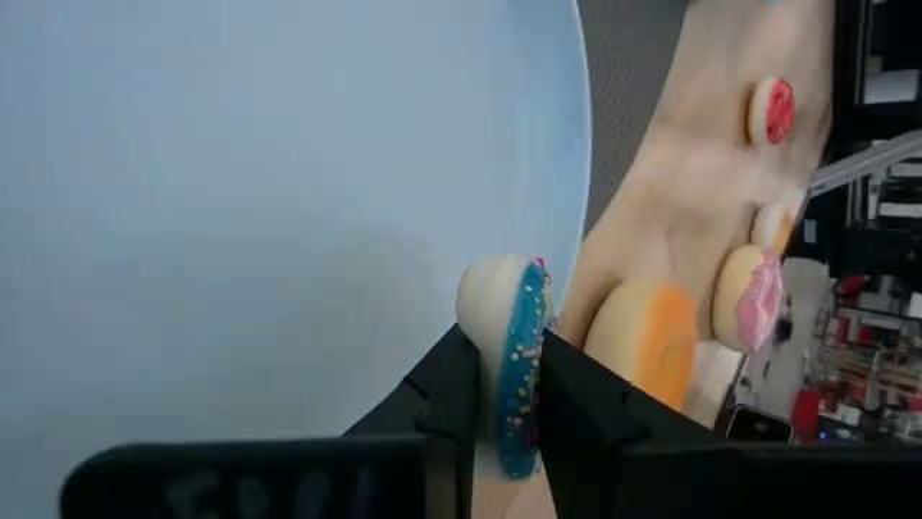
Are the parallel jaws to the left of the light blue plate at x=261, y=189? No
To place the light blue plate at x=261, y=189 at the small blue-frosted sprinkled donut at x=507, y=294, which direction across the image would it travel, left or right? Right
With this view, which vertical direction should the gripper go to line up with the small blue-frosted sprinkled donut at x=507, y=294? Up
